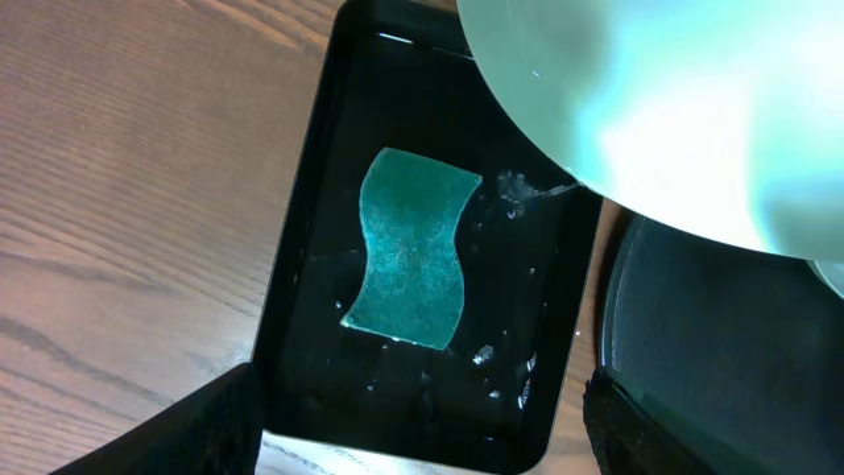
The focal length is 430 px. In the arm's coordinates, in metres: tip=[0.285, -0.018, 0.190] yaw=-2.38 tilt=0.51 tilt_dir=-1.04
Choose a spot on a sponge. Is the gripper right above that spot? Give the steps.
Sponge: pixel (412, 251)
Going straight down, the gripper lands at: (385, 299)
Error right in the picture: about 0.017 m
Error up in the picture: about 0.032 m
Picture right, in the arm's axes = (cos(yaw), sin(yaw)) = (cos(-2.38), sin(-2.38)) = (-0.724, -0.690)
Picture up, in the arm's axes = (-sin(yaw), cos(yaw)) = (0.690, -0.724)
Move = error right * picture right + error up * picture up = 0.017 * (-0.724, -0.690) + 0.032 * (0.690, -0.724) = (0.010, -0.035) m
New position = tip + move = (0.285, -0.018) + (0.010, -0.035) = (0.295, -0.053) m
Distance to move = sqrt(0.010^2 + (-0.035)^2) = 0.036 m
Lined up (within 0.02 m)? 0.036 >= 0.02, so no
